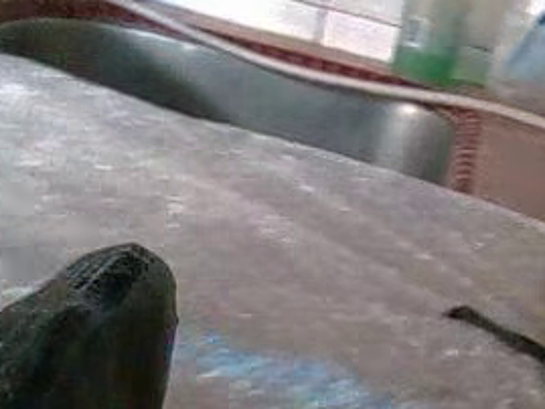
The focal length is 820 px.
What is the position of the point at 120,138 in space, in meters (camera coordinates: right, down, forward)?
(-0.068, -0.030, 0.387)

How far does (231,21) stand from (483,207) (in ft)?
1.598

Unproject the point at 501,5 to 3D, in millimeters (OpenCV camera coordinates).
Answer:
(213, -186, 749)

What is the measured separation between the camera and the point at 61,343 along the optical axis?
7.4 centimetres

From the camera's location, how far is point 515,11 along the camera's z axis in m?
0.753

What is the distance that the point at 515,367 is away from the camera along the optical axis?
0.285 m

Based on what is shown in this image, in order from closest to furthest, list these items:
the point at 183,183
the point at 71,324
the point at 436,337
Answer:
the point at 71,324 → the point at 436,337 → the point at 183,183

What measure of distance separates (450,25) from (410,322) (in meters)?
0.482

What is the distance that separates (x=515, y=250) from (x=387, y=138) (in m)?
0.365

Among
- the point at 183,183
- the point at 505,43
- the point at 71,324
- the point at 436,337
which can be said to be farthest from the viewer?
the point at 505,43

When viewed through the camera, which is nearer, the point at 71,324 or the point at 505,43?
the point at 71,324

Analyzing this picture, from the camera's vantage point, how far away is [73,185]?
345mm

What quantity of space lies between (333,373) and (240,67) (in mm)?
509

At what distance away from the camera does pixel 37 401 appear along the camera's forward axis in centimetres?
6.8

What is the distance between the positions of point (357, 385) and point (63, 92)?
23.4cm

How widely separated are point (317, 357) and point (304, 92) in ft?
1.581

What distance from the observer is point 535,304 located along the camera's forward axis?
326mm

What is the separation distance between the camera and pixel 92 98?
42.6cm

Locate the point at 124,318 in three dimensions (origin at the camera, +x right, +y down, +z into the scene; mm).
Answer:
(-15, 12, 85)

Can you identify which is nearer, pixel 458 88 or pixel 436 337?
pixel 436 337

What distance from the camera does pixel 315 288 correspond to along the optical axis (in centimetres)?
30.6

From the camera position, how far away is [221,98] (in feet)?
2.504

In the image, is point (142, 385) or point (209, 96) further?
point (209, 96)
